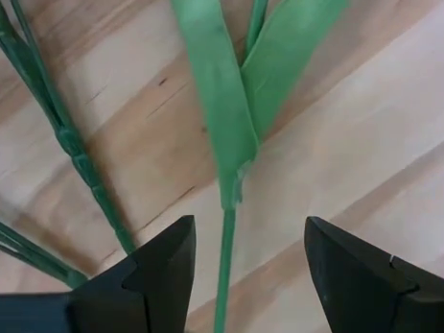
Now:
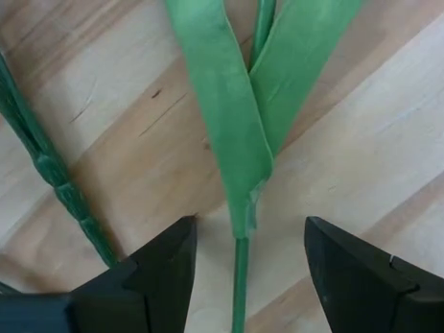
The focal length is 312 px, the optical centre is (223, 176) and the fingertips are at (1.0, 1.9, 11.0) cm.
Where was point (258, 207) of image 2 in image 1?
[244, 184]
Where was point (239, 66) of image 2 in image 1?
[232, 62]
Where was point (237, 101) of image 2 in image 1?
[229, 91]
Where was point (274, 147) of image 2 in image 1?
[259, 132]
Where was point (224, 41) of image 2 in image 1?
[221, 40]
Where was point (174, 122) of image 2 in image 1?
[176, 107]
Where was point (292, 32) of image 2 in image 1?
[278, 36]
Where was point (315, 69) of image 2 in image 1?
[299, 67]
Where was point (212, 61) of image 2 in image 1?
[209, 57]
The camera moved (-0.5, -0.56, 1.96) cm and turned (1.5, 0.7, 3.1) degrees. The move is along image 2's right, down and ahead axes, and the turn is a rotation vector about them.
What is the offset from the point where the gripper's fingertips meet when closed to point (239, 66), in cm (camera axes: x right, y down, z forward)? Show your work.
Same point in image 1: (232, 62)
Lens distortion: small
Corrected for the turn = (232, 62) rotated by (-1.5, -0.7, -3.1) degrees = (222, 71)
Parallax in x = 222 - 239 = -17 px
Pixels from centre = 222 - 223 = -1 px
Depth = (focal length × move right - pixels from centre × move ahead) / parallax = (312 × (-0.5) - (-1) × 1.96) / (-17) = (-156 - (-1.96)) / (-17) = -154.04 / (-17) = 9.1 cm
Right of the camera = (x - centre x) × depth / focal length = (239 - 223) × 9.1 / 312 = 0.5 cm
Down from the camera = (y - centre y) × depth / focal length = (66 - 176) × 9.1 / 312 = -3.2 cm
Offset = (right, down, depth) - fingertips = (0.5, -3.2, 9.1) - (1.0, 1.9, 11.0) = (-0.5, -5.1, -1.9) cm
If I closed now, would that point be between the fingertips? no
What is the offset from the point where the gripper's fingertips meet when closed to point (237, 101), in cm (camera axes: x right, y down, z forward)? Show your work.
Same point in image 1: (229, 91)
Lens distortion: small
Corrected for the turn = (229, 91) rotated by (-1.5, -0.7, -3.1) degrees = (221, 100)
Parallax in x = 221 - 237 = -16 px
Pixels from centre = 221 - 223 = -2 px
Depth = (focal length × move right - pixels from centre × move ahead) / parallax = (312 × (-0.5) - (-2) × 1.96) / (-16) = (-156 - (-3.92)) / (-16) = -152.08 / (-16) = 9.5 cm
Right of the camera = (x - centre x) × depth / focal length = (237 - 223) × 9.5 / 312 = 0.4 cm
Down from the camera = (y - centre y) × depth / focal length = (101 - 176) × 9.5 / 312 = -2.3 cm
Offset = (right, down, depth) - fingertips = (0.4, -2.3, 9.5) - (1.0, 1.9, 11.0) = (-0.6, -4.2, -1.5) cm
If I closed now, would that point be between the fingertips? no
